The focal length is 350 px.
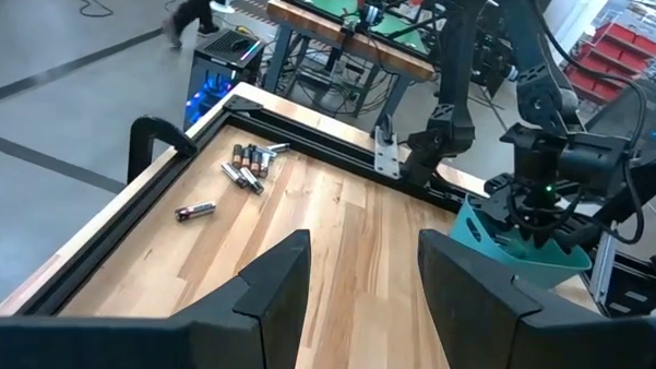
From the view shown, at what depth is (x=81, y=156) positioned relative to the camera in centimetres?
161.6

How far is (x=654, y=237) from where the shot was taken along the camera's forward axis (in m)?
2.963

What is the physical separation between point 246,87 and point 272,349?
2.485 ft

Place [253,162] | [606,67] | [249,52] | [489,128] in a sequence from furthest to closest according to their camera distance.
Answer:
[606,67]
[489,128]
[249,52]
[253,162]

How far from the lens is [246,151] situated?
57.4 cm

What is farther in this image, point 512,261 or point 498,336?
point 512,261

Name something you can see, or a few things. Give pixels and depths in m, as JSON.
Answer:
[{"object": "loose group", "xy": [250, 164], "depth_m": 0.558}]

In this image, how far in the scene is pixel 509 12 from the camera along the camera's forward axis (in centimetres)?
49.7

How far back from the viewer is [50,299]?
312 mm

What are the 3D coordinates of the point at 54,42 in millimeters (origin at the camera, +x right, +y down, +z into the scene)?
(-1737, -904, 2265)

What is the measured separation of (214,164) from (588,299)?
681 mm

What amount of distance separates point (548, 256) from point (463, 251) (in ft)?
1.861

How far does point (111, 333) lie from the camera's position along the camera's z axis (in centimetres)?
3.5

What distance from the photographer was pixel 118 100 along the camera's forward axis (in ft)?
6.643

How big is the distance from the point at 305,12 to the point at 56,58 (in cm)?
163.7

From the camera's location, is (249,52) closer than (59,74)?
Yes

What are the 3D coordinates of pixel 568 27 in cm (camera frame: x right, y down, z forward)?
(294.8, -192.4, 422.1)

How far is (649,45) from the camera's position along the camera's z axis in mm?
4281
